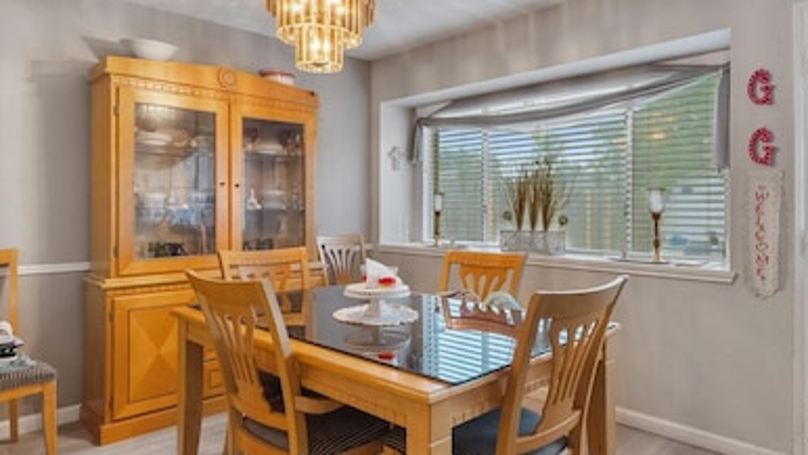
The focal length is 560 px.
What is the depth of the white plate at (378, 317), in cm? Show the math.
Edge pixels: (333, 312), (417, 316)
True span ~ 30.2 cm
Span in pixels = sqrt((417 - 333)**2 + (316 - 312)**2) = 84 px
Depth = focal length * true span / span in pixels = 560 * 30.2 / 84 = 201.3 cm
